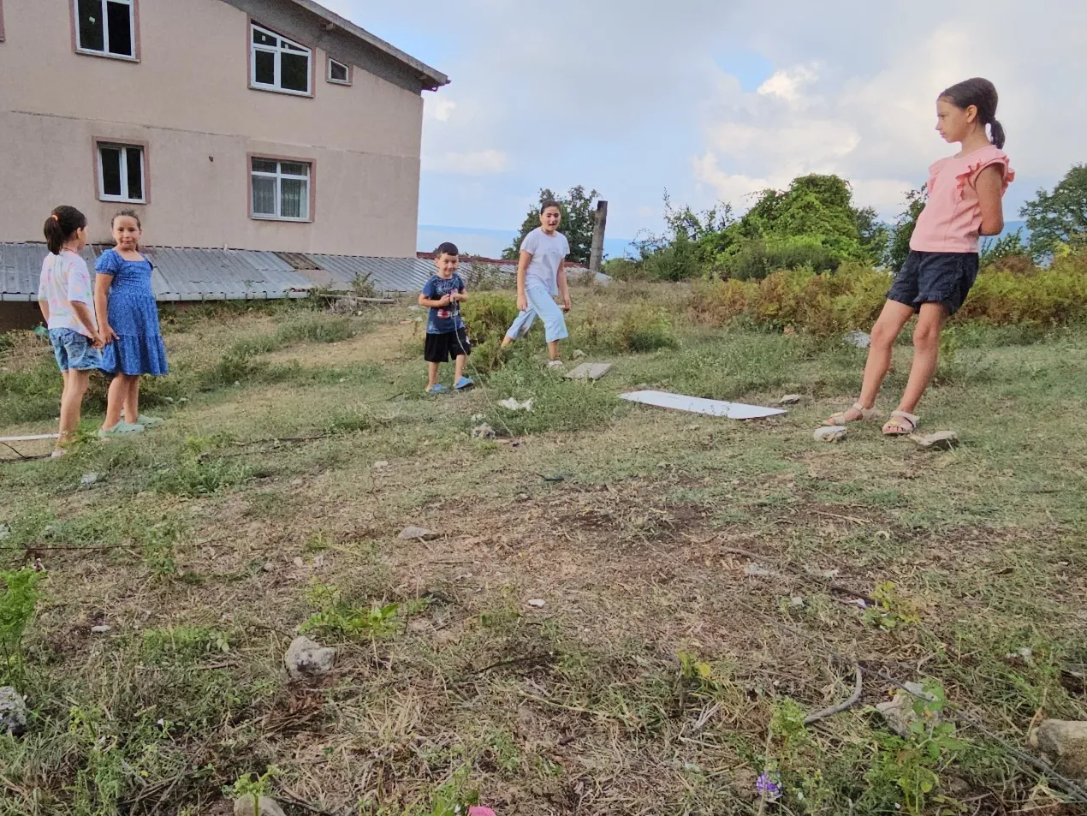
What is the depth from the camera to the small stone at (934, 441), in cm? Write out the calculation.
Opposite edges: (909, 438), (957, 434)
Physical size across the view: about 22.6 cm
Size in the image = sqrt((957 - 909)^2 + (438 - 434)^2) = 48 px
Focal length: about 740 px
Depth = focal length * physical size / size in the image = 740 * 22.6 / 48 = 348.4 cm
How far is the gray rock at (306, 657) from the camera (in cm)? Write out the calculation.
Opposite edges: (284, 657), (335, 657)
Physical size across the view: about 13.4 cm
Size in the image = 335 - 284 = 51 px
Depth = focal length * physical size / size in the image = 740 * 13.4 / 51 = 194.4 cm
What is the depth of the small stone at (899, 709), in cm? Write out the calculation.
Opposite edges: (882, 717), (923, 685)
Physical size across the view: about 11.6 cm
Size in the image = sqrt((923 - 882)^2 + (717 - 685)^2) = 52 px
Depth = focal length * physical size / size in the image = 740 * 11.6 / 52 = 165.1 cm
